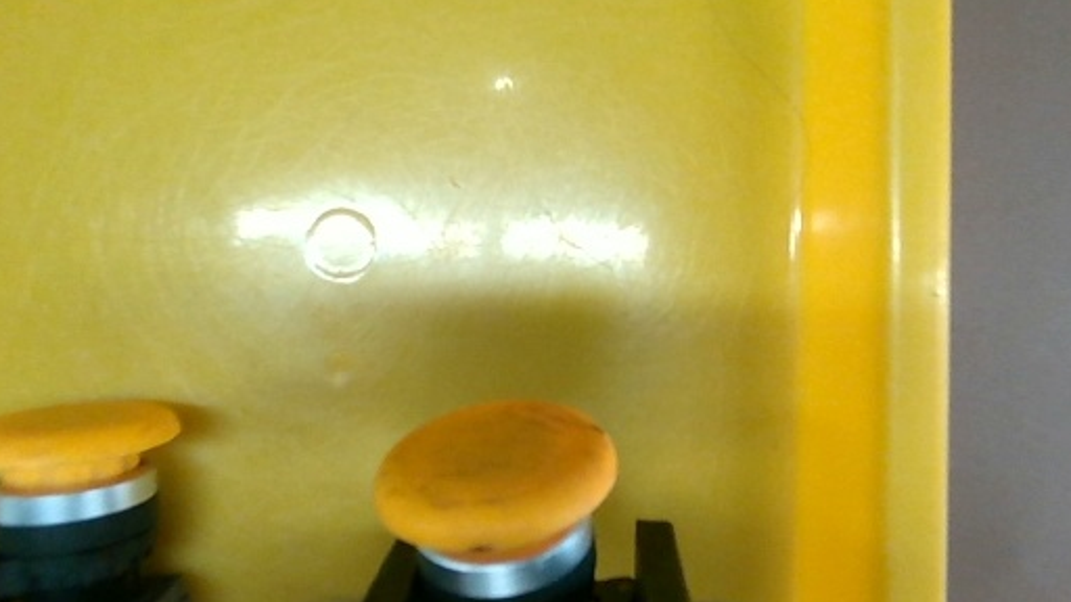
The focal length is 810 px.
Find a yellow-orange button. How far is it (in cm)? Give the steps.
Location: (488, 481)
Endpoints: (380, 510), (613, 452)
Size in the image = √((613 − 380)² + (510 − 452)²) = 240 px
True size ≈ 4.1 cm
Depth = focal length × true size / size in the image = 810 × 4.1 / 240 = 13.8 cm
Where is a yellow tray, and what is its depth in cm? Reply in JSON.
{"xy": [371, 103], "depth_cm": 18.6}
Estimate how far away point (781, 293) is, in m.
0.197
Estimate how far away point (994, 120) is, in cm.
20.7
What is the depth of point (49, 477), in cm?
15.6
